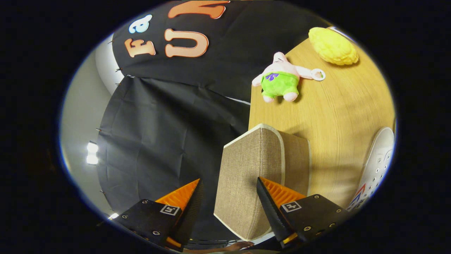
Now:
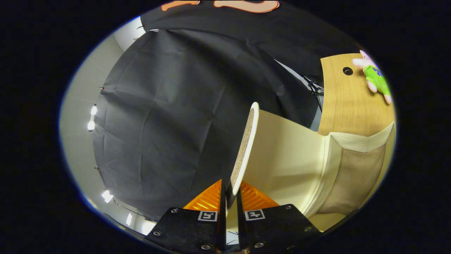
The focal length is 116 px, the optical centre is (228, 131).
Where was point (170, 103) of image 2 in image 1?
[152, 145]
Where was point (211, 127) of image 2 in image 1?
[183, 160]
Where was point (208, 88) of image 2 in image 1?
[176, 131]
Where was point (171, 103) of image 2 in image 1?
[153, 145]
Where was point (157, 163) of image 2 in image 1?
[149, 190]
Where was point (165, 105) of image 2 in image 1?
[149, 146]
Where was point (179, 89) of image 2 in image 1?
[156, 133]
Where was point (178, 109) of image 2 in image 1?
[158, 148]
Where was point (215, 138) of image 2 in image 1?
[188, 168]
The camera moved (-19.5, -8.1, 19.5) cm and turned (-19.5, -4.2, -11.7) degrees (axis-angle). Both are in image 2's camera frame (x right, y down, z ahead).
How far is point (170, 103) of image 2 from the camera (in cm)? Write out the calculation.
Match in image 1: (152, 145)
Lens distortion: too large to triangulate
Depth by eye ≈ 59.5 cm
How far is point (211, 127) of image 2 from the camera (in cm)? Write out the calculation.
Match in image 1: (183, 160)
Lens distortion: too large to triangulate
Depth by eye ≈ 67.4 cm
